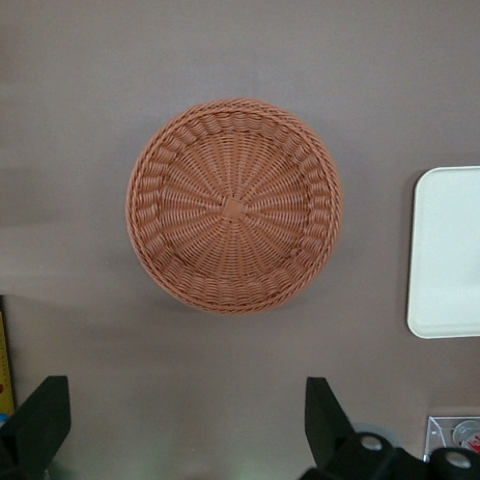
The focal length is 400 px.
Centering the claw on the basket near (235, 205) means moving it 1.5 inches to the right and 2.0 inches up.
The approach-axis offset between the TCP and the basket is 17.2 inches.
